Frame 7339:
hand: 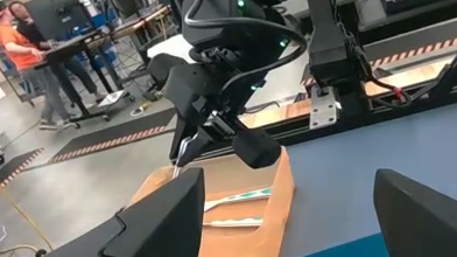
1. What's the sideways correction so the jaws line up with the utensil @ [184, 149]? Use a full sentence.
Laterally, the utensil @ [184, 149] lies away from the gripper tips by 9.7 centimetres left.
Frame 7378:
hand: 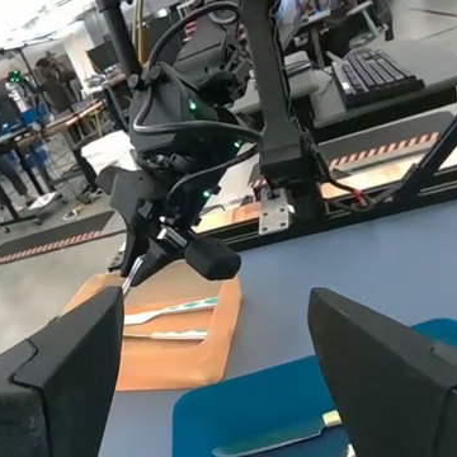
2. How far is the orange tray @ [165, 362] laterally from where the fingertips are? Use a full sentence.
The off-center distance of the orange tray @ [165, 362] from the gripper centerline is 2.8 centimetres left.
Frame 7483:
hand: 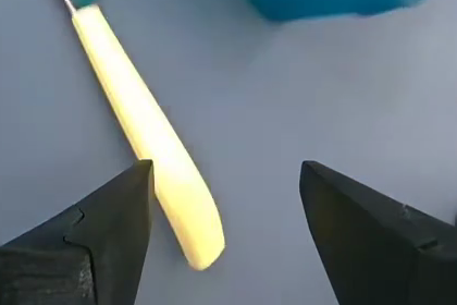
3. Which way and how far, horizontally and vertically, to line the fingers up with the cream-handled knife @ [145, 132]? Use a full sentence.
Depth aside, aligning with the cream-handled knife @ [145, 132] needs a move of 2.8 centimetres left and 0.7 centimetres up.
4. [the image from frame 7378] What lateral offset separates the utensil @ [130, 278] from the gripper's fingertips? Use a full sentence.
Taken left-right from the claw, the utensil @ [130, 278] is located 6.8 centimetres left.
